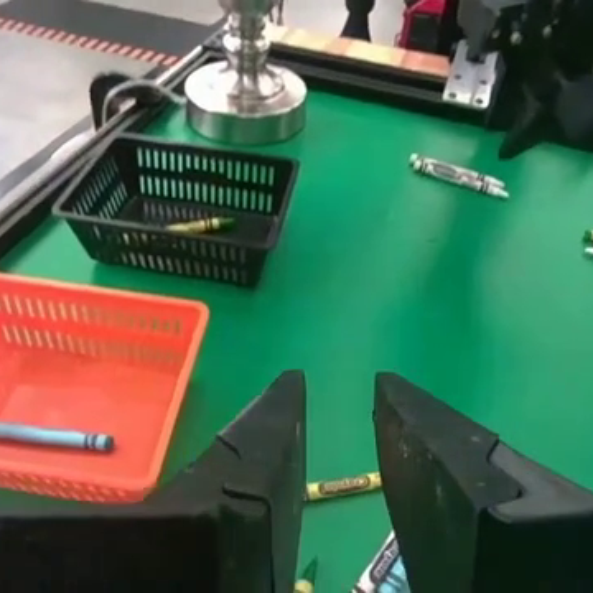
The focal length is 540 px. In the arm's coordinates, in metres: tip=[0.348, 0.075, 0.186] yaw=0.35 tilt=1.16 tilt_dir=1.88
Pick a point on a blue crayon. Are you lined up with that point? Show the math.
Blue crayon: at (33, 435)
Going straight down, the gripper lands: below the picture
Error right in the picture ≈ -0.143 m
Error up in the picture ≈ 0.096 m
Picture right, in the arm's axes = (cos(yaw), sin(yaw)) = (cos(0.35), sin(0.35)) = (0.939, 0.343)
Picture up, in the arm's axes = (-sin(yaw), cos(yaw)) = (-0.343, 0.939)
Move = error right × picture right + error up × picture up = -0.143 × (0.939, 0.343) + 0.096 × (-0.343, 0.939) = (-0.167, 0.041) m
Target = tip + move = (0.348, 0.075) + (-0.167, 0.041) = (0.181, 0.116) m
Length of the move = √((-0.167)² + 0.041²) = 0.172 m
Lined up (within 0.02 m)? 0.172 ≥ 0.02, so no
